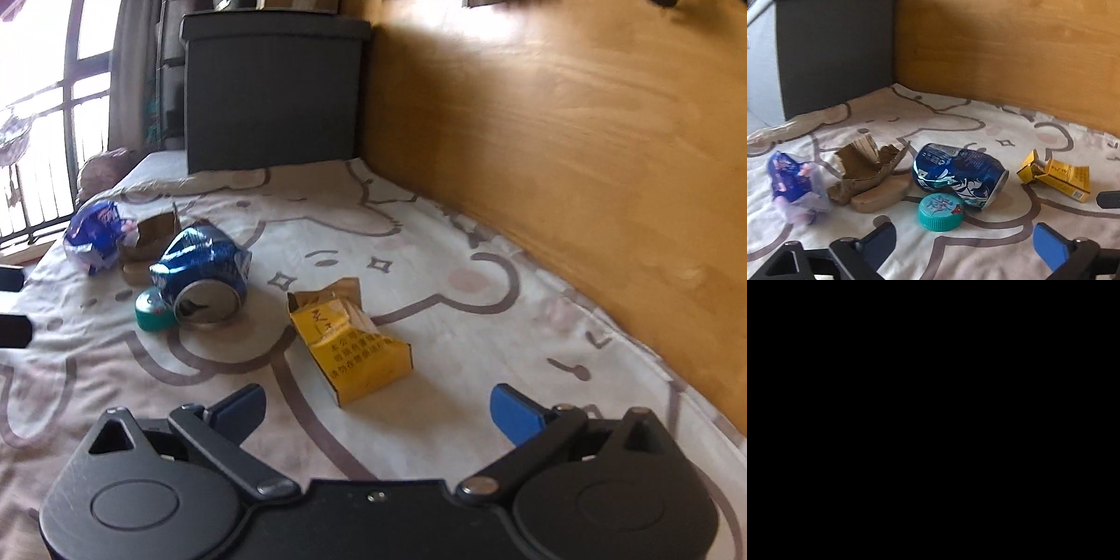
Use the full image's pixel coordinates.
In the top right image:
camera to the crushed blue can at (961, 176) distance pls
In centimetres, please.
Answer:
It's about 26 centimetres away.
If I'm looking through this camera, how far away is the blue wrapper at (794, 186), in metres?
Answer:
Its depth is about 0.24 metres.
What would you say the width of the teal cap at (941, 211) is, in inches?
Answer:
Looks like 2 inches.
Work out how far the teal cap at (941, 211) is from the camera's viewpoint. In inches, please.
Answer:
Roughly 10 inches.
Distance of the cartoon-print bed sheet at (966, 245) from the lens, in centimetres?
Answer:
Its depth is about 24 centimetres.
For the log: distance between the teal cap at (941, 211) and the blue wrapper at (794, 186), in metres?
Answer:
Somewhere around 0.18 metres.
